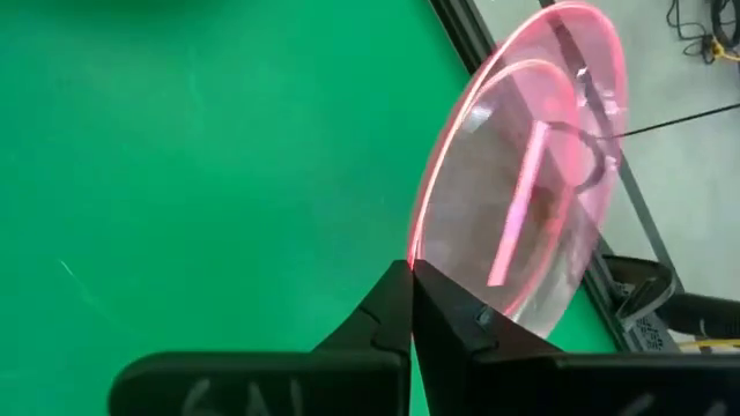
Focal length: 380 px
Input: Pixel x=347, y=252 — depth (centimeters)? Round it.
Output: Approx. 26 cm.
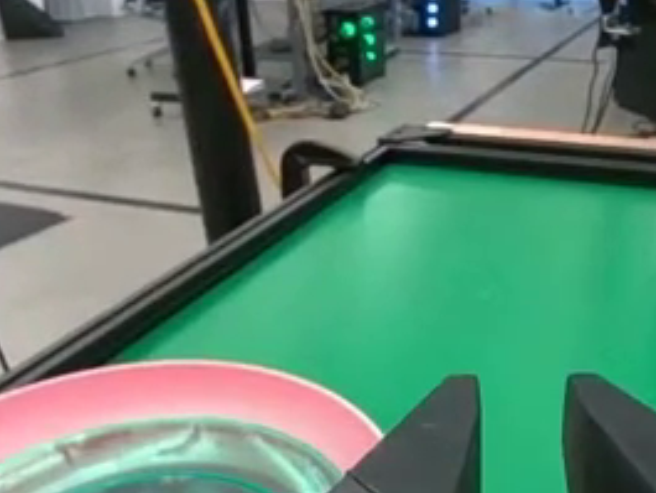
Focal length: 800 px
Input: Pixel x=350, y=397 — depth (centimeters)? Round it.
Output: Approx. 43 cm.
